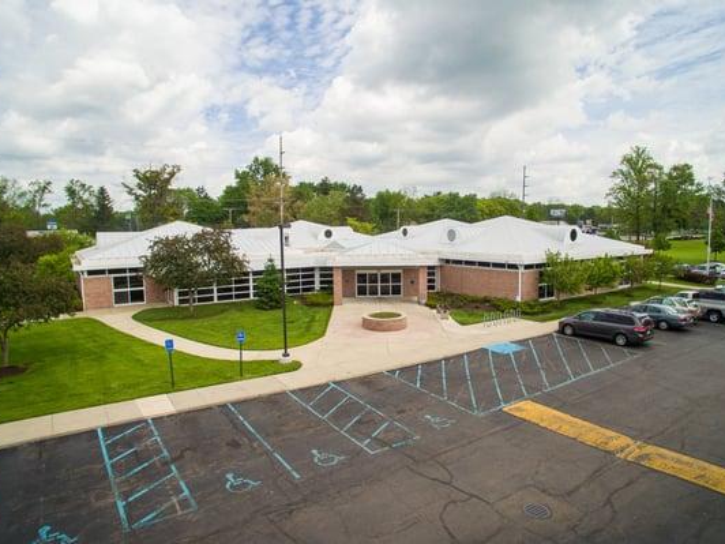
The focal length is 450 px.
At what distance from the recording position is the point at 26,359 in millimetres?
20292

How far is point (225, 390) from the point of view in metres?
16.3

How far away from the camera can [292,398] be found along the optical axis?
1565 cm

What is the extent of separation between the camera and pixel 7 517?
9.49 m

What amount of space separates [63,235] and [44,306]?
40675 millimetres

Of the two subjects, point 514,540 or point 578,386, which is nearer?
point 514,540

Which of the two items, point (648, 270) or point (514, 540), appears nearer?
point (514, 540)

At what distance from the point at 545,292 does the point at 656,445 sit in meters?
22.6

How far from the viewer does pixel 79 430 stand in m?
13.3

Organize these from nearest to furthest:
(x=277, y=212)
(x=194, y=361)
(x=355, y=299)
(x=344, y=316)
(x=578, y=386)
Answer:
(x=578, y=386)
(x=194, y=361)
(x=344, y=316)
(x=355, y=299)
(x=277, y=212)

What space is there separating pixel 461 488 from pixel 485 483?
65 centimetres

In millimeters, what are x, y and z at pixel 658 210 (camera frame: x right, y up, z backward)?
(38521, 7959, -58343)

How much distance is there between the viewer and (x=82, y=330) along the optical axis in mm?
25675

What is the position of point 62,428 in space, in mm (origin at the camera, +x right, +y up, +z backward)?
(-8869, -4628, -13408)

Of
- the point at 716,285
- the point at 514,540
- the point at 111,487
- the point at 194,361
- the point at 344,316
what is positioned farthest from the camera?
the point at 716,285

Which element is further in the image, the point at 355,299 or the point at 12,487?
the point at 355,299

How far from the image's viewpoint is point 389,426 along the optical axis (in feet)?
44.1

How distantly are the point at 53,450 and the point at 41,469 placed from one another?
101cm

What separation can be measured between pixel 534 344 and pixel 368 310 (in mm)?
12024

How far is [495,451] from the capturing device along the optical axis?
467 inches

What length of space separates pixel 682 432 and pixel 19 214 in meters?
96.9

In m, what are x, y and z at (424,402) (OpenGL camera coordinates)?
(2.09, -4.41, -15.18)

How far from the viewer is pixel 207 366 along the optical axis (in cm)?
1911
